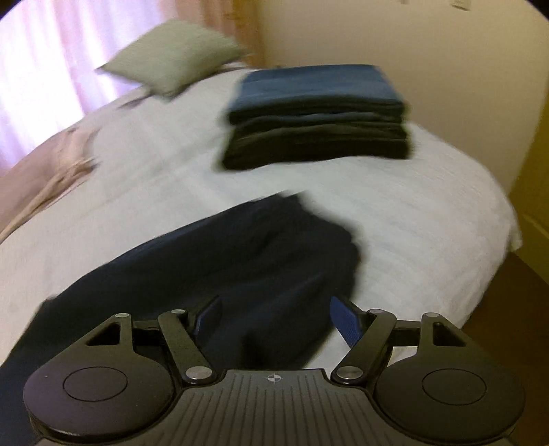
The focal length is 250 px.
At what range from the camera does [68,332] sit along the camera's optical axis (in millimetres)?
196

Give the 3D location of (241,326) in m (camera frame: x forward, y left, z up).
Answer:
(0.193, 0.021, -0.069)

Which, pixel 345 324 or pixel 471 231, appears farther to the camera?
pixel 471 231

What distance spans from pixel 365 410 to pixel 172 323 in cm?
6.6

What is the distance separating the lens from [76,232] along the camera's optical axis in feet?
1.156

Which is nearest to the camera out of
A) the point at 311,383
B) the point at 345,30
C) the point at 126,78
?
the point at 311,383

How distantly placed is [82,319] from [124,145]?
1.551 feet

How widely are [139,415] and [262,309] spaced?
0.548ft

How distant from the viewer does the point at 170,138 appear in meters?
0.497

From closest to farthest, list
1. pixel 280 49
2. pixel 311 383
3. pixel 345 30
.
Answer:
pixel 311 383 < pixel 345 30 < pixel 280 49

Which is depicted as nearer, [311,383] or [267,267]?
[311,383]

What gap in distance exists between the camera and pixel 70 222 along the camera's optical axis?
376 millimetres

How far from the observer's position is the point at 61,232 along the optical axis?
1.188ft

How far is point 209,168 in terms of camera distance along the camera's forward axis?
0.405 metres

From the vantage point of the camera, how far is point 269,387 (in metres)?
0.051

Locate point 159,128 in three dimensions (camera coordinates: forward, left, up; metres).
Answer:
(0.535, 0.260, 0.262)

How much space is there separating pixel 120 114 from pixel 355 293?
34.63 inches

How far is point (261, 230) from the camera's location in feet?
0.826

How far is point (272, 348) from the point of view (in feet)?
0.603

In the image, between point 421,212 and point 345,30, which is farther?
point 345,30

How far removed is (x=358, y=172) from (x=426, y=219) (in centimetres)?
12.0

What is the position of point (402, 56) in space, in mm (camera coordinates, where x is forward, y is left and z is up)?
(937, -682, 930)

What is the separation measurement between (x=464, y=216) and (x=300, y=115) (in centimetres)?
27.5
